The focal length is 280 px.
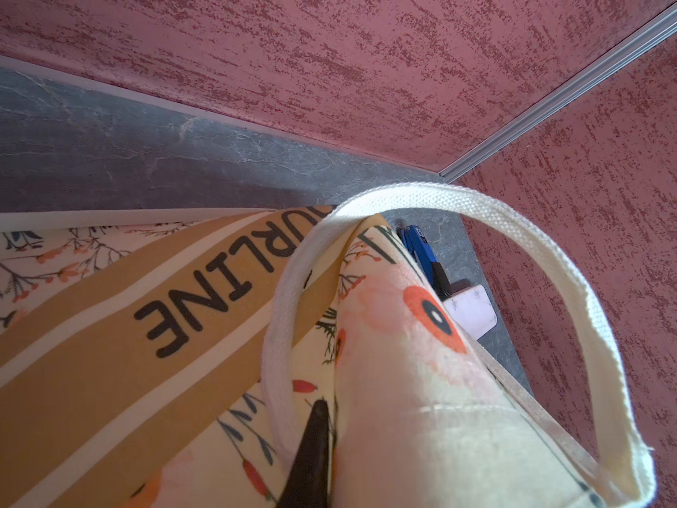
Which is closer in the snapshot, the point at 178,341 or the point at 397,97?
the point at 178,341

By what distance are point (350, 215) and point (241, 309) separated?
83 millimetres

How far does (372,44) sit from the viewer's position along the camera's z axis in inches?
15.41

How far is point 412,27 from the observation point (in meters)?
0.39

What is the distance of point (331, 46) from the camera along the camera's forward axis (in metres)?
0.38

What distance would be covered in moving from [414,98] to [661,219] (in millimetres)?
536

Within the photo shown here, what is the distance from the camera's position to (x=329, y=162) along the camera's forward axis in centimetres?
51.7

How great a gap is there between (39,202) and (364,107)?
0.45 meters

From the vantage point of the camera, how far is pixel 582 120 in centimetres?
64.0

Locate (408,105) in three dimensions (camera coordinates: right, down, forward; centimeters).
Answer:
(13.0, -25.9, 53.0)

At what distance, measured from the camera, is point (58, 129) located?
0.898ft

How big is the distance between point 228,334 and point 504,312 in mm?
807

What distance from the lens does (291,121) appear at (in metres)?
0.48

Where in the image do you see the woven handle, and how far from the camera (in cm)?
(549, 246), 13.2 cm

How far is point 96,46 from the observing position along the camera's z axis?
11.81 inches

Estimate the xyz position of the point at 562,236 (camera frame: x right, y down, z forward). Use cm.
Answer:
(53.1, -3.8, 67.8)

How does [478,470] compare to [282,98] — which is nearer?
[478,470]

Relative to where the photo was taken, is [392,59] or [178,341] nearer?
[178,341]
